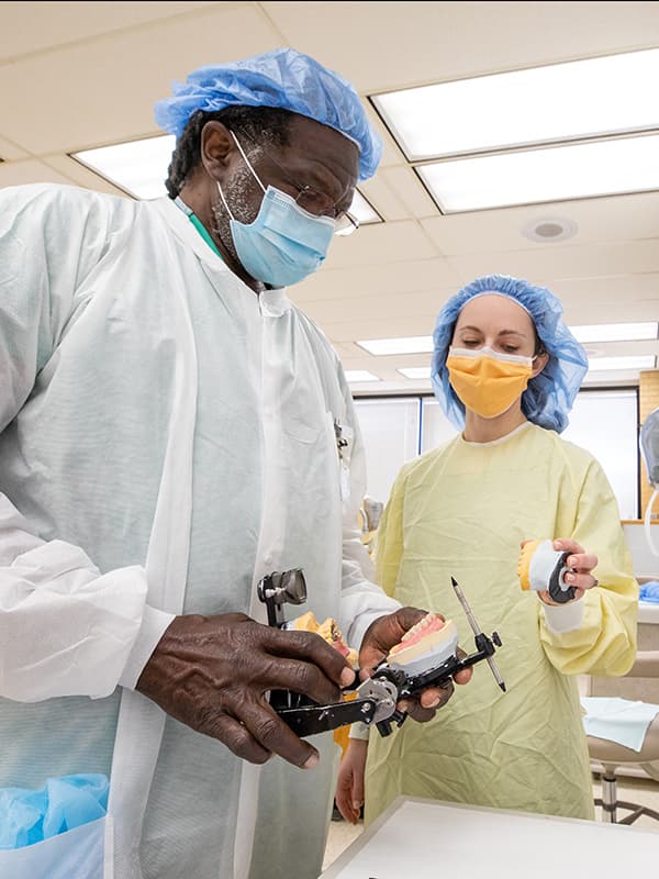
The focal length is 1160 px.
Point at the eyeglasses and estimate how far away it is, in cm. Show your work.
Position in the image: (314, 199)
Opposite edges: (241, 133), (352, 232)
Apparent size = √((352 - 241)² + (232 - 133)²) = 149 px
Real size ≈ 17.8 cm
Depth = focal length × real size / apparent size = 1160 × 17.8 / 149 = 138.6 cm
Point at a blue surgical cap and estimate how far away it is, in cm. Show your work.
Position in the image: (280, 92)
Opposite edges: (175, 84), (364, 112)
Apparent size = √((364 - 175)² + (112 - 84)²) = 191 px
Real size ≈ 22.5 cm
Depth = focal length × real size / apparent size = 1160 × 22.5 / 191 = 136.6 cm
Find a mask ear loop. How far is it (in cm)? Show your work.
Position in the image: (250, 169)
Opposite edges: (231, 218), (235, 135)
Apparent size = √((235 - 231)² + (218 - 135)²) = 83 px
Real size ≈ 9.6 cm
Depth = focal length × real size / apparent size = 1160 × 9.6 / 83 = 134.2 cm
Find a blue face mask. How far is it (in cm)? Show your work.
Position in the image: (280, 237)
Opposite edges: (232, 132), (310, 274)
Apparent size = √((310 - 232)² + (274 - 132)²) = 162 px
Real size ≈ 19.1 cm
Depth = focal length × real size / apparent size = 1160 × 19.1 / 162 = 136.8 cm
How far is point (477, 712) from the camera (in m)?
1.51
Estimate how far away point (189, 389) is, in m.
1.22
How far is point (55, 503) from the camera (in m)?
1.17
